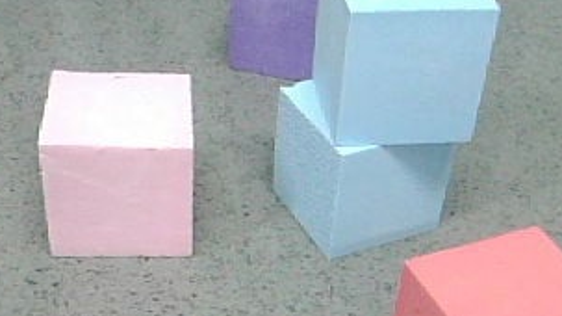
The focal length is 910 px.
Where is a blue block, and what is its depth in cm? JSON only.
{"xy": [405, 12], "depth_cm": 34.8}
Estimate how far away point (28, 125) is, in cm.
48.2
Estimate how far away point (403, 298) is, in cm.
33.8
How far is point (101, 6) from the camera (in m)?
0.590
